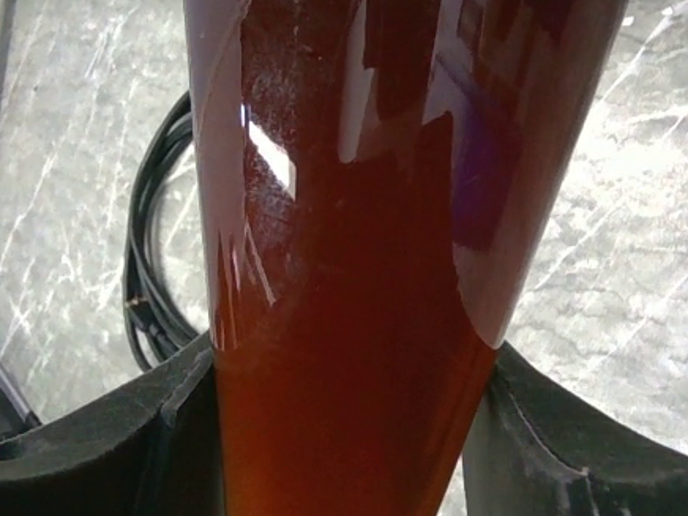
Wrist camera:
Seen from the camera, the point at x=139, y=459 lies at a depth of 76 mm.
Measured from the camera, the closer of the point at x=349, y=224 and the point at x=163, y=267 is the point at x=349, y=224.
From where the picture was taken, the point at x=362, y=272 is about 88 mm away.
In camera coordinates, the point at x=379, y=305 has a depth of 90 mm.
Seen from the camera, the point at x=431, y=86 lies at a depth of 78 mm.
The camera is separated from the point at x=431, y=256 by 88 mm.
